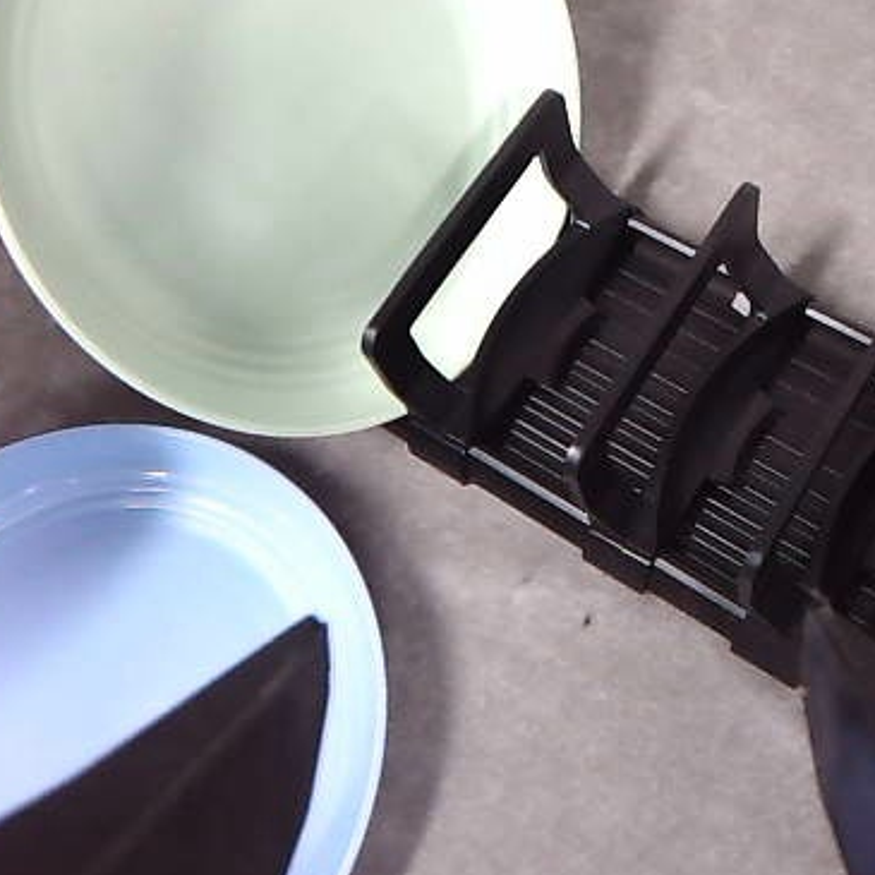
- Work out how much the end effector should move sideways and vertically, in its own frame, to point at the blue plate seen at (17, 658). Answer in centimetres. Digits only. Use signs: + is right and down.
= -18.0, 14.1
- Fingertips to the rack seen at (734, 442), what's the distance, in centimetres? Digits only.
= 23.9
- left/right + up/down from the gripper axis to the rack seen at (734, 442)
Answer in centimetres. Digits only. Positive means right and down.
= 5.7, 7.2
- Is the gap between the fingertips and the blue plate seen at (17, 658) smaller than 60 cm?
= Yep
